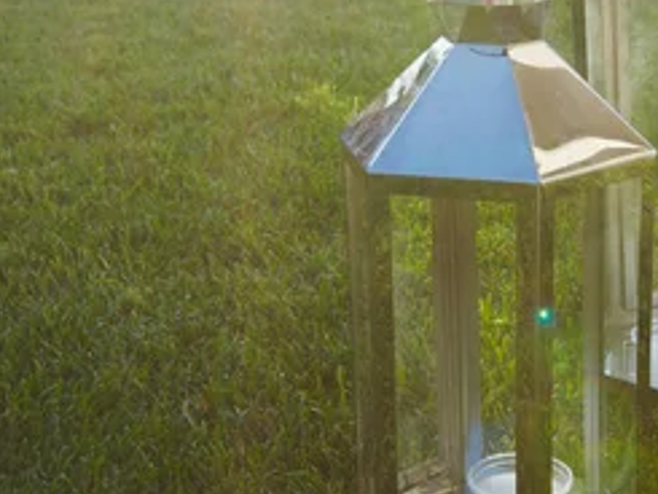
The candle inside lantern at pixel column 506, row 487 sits 1.81 m from the camera.
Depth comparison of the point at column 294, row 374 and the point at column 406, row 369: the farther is the point at column 294, row 374.
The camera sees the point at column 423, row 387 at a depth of 1.81 m.
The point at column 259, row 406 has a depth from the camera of 2.15 m.
